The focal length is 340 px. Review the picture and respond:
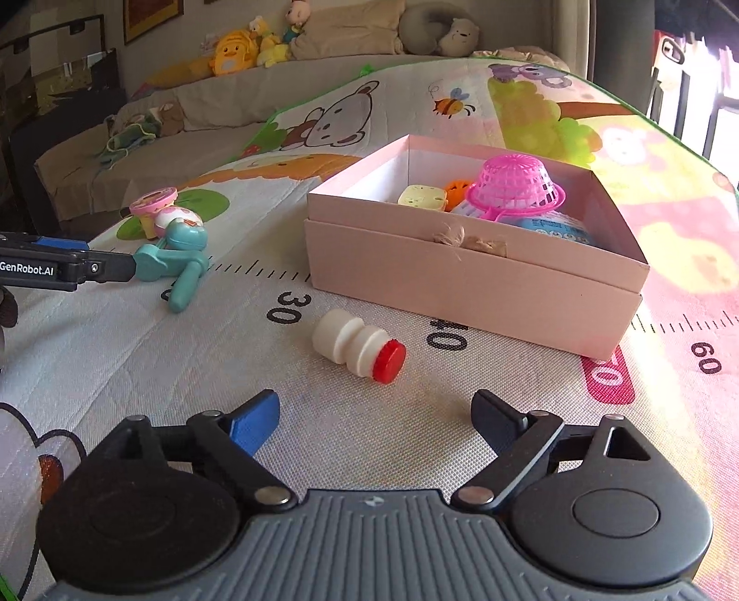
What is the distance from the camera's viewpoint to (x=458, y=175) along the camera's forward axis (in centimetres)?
32.7

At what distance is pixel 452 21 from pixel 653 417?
144.6cm

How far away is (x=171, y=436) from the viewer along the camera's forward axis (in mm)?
79

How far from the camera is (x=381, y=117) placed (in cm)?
60.7

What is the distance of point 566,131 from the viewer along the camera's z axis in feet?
1.30

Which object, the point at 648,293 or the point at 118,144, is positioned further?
the point at 118,144

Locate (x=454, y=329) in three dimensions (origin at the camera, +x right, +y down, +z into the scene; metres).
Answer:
(0.048, 0.010, 0.200)

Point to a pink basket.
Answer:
[514, 187]

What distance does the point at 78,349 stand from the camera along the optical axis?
0.593ft

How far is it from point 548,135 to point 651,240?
0.24m

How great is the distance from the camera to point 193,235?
0.25m

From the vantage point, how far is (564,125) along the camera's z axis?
15.77 inches

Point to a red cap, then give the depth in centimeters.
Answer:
[390,362], 15.6 centimeters

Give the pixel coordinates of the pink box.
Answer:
(466,273)

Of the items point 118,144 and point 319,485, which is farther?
point 118,144

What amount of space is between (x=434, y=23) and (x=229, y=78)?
37.58 inches

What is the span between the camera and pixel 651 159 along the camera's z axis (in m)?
0.32

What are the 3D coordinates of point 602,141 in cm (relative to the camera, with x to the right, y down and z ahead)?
(32.7, -24.5, 36.7)

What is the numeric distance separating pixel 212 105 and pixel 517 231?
1.75 m

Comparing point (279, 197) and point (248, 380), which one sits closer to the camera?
point (248, 380)
